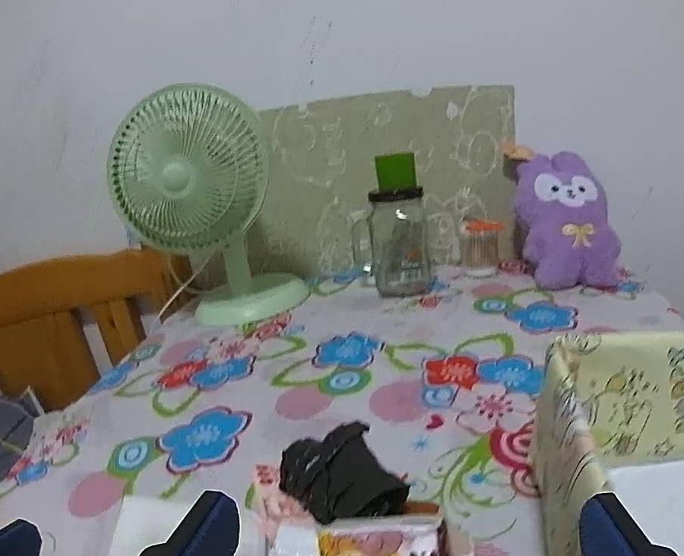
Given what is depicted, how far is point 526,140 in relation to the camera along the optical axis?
662 millimetres

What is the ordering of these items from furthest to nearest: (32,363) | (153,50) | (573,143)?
1. (32,363)
2. (153,50)
3. (573,143)

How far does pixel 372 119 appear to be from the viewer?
27.40 inches

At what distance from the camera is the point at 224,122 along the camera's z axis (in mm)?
515

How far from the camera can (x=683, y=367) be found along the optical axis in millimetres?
204

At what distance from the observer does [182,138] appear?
515mm

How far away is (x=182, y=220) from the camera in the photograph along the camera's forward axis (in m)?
0.546

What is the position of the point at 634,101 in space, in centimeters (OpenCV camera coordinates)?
(44.2, -30.7, 60.4)

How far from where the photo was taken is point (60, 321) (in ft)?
2.824

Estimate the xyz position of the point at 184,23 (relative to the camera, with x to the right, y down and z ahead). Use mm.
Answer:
(-278, -444, 688)

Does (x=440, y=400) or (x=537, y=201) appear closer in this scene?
(x=440, y=400)

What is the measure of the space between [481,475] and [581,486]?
14.8cm

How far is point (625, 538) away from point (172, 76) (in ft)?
2.761

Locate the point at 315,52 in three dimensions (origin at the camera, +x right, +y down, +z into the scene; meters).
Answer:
(-0.051, -0.356, 0.678)

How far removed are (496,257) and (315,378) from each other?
0.351 m

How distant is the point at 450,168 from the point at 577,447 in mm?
603

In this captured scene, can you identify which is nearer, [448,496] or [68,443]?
[448,496]

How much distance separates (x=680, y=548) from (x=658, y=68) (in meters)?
0.721

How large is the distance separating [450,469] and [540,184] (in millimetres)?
462

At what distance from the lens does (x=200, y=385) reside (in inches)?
18.35

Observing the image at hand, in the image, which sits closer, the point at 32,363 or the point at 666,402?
the point at 666,402

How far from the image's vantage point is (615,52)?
0.589 metres

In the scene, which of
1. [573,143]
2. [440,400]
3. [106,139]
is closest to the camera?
[440,400]
